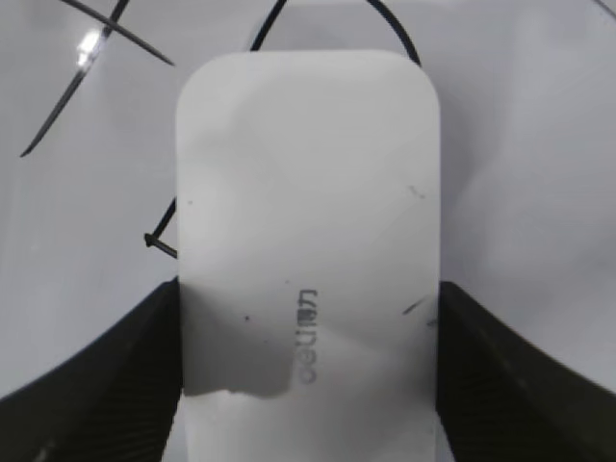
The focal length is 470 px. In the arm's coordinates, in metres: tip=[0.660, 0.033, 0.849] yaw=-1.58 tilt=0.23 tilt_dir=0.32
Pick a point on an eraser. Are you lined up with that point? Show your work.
Eraser: pixel (309, 212)
Spot straight below the gripper: (305, 312)
Offset right in the image ≈ 0.001 m
Offset up in the image ≈ 0.029 m
Image right, in the arm's axes = (cos(yaw), sin(yaw)) = (cos(-1.58), sin(-1.58)) = (-0.009, -1.000)
Image up, in the arm's axes = (-sin(yaw), cos(yaw)) = (1.000, -0.009)
Move = offset right × image right + offset up × image up = 0.001 × (-0.009, -1.000) + 0.029 × (1.000, -0.009) = (0.029, -0.001) m
Target = tip + move = (0.660, 0.033) + (0.029, -0.001) = (0.689, 0.032) m
Length of the move = √(0.029² + (-0.001)²) = 0.029 m
Lined up (within 0.02 m)? 0.029 ≥ 0.02, so no
